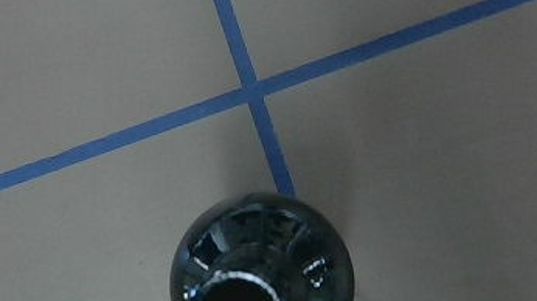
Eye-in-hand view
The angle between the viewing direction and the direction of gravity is 7 degrees.
